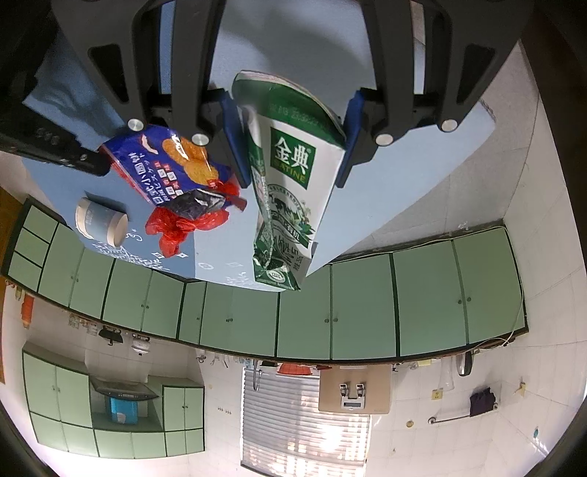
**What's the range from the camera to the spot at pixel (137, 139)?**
13.2 centimeters

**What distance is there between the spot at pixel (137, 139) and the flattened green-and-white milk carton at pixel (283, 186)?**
12.7 centimeters

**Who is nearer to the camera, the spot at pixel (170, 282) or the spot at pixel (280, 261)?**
the spot at pixel (280, 261)

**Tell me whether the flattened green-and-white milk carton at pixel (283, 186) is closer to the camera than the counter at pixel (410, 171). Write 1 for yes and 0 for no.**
1

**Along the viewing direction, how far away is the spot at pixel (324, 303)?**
151.9 centimeters

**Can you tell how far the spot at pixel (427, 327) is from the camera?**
108.5 centimeters

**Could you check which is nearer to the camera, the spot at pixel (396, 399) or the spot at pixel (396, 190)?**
the spot at pixel (396, 190)

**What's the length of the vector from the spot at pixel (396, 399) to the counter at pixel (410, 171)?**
194.4 centimeters

